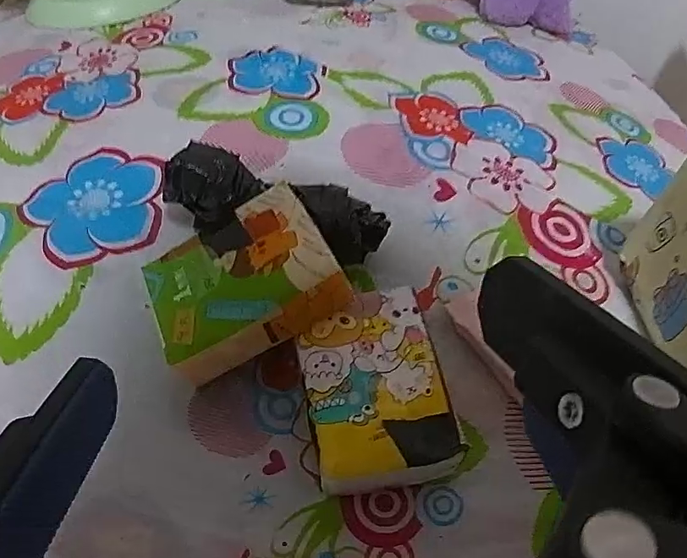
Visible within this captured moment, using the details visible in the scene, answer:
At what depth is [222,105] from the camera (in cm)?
32.4

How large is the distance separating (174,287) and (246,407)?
0.053 meters

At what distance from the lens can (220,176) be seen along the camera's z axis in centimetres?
20.9

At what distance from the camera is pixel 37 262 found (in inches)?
8.65

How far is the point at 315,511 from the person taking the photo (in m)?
0.169

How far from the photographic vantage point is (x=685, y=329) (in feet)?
0.657

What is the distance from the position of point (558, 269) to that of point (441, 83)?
19.3cm

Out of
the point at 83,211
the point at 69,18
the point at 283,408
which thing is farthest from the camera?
the point at 69,18

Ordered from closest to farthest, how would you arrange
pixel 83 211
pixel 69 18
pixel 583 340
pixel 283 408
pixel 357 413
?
pixel 583 340, pixel 357 413, pixel 283 408, pixel 83 211, pixel 69 18

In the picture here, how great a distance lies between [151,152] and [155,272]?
116 mm

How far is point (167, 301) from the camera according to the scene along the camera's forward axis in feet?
0.617

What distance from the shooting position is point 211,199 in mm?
211

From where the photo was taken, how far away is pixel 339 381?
17.6 centimetres

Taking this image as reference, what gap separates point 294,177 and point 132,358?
5.34 inches

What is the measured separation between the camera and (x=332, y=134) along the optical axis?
314mm

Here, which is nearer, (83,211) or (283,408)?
(283,408)

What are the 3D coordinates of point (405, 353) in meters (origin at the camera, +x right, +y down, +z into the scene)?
(0.022, 0.027, 0.187)

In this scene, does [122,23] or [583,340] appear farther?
[122,23]

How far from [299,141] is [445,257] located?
11.6cm

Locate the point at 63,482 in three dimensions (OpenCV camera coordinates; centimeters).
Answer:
(-5.2, 4.0, 8.3)

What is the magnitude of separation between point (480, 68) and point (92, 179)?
0.323 m

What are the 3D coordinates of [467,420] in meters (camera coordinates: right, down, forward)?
(0.049, 0.057, 0.199)

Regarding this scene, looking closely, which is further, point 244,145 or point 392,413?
point 244,145
